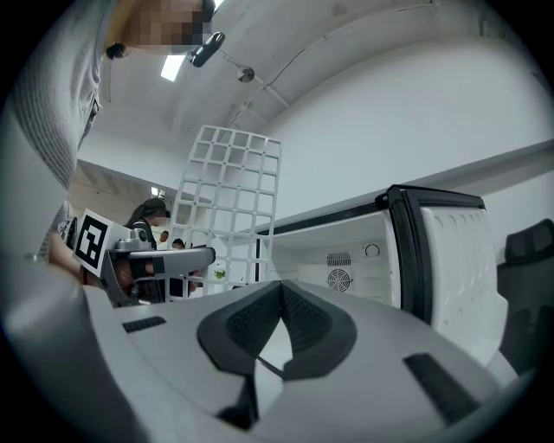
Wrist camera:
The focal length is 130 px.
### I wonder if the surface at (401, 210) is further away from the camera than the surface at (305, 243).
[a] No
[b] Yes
a

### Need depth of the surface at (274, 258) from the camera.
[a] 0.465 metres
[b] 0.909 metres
a

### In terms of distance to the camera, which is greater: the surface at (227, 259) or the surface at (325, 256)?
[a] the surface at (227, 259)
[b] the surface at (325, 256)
b

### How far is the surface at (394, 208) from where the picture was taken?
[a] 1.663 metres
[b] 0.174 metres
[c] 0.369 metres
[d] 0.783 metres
b

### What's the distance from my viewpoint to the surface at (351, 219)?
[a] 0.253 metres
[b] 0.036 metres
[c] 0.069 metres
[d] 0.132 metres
a

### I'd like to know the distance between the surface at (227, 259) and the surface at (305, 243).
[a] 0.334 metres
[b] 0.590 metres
a

